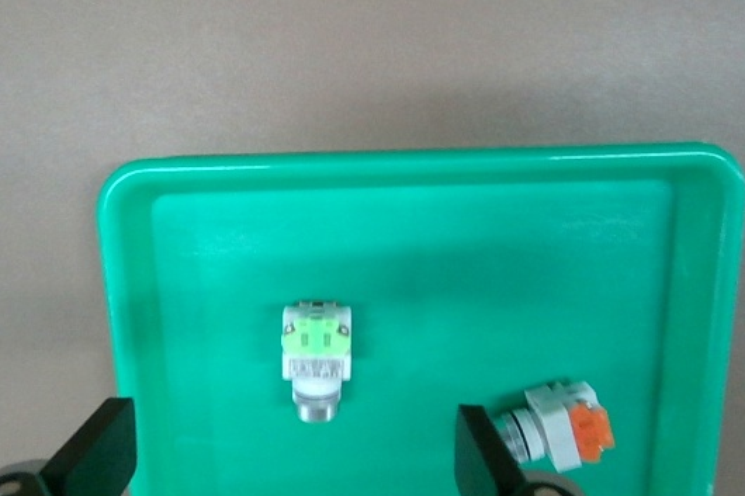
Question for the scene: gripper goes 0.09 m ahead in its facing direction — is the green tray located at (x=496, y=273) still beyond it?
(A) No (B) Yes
B
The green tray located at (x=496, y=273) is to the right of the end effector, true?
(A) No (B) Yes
B
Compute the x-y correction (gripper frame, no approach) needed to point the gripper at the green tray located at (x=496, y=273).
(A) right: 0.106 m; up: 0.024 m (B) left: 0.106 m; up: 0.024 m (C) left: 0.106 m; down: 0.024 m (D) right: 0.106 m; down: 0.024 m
A
